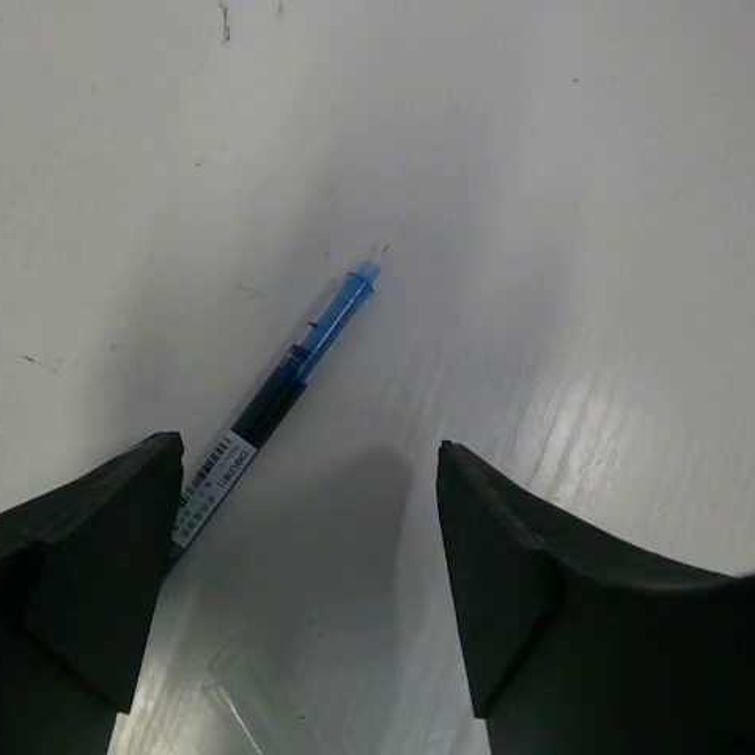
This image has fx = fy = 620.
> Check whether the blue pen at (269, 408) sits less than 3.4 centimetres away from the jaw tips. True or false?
True
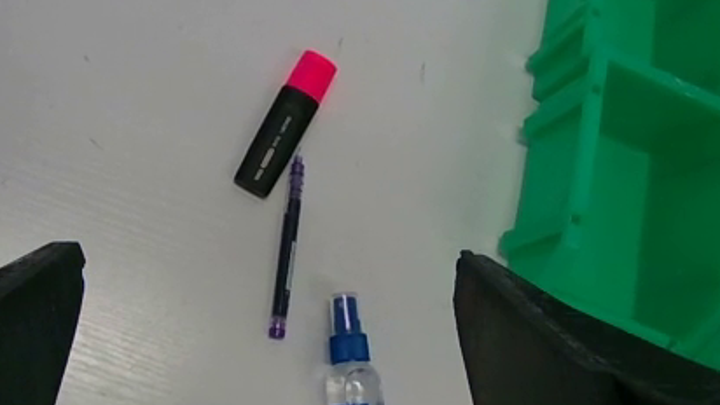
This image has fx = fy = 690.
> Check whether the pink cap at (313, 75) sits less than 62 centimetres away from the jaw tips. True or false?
True
